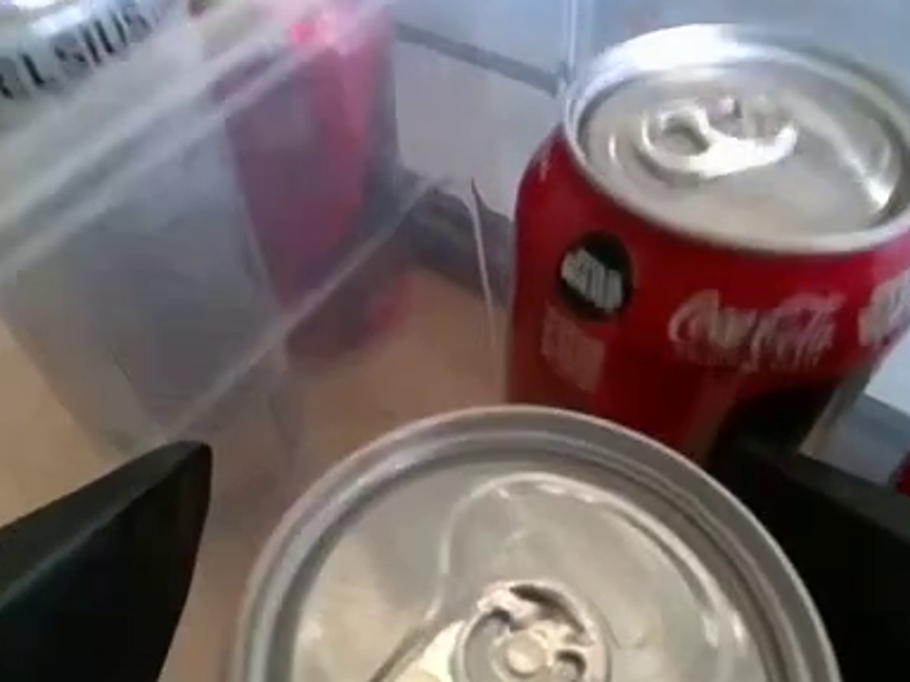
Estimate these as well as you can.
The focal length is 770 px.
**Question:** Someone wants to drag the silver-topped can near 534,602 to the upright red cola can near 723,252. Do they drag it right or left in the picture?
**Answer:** right

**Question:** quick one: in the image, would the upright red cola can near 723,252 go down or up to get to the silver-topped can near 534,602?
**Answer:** down

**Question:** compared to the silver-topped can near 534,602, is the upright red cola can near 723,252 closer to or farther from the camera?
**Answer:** farther

